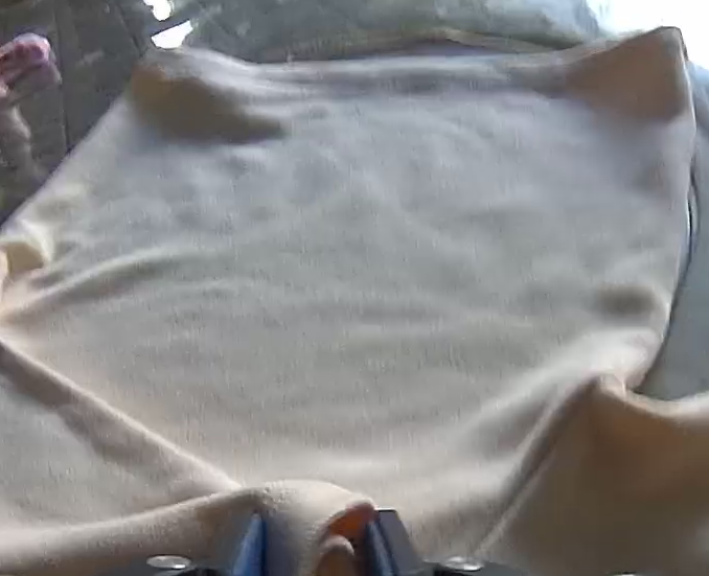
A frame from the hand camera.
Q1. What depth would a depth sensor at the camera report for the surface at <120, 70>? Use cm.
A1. around 47.2 cm

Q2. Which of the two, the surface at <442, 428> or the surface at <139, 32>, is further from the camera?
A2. the surface at <139, 32>

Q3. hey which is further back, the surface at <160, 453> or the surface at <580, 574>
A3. the surface at <160, 453>

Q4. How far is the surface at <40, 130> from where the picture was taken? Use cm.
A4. around 44.2 cm

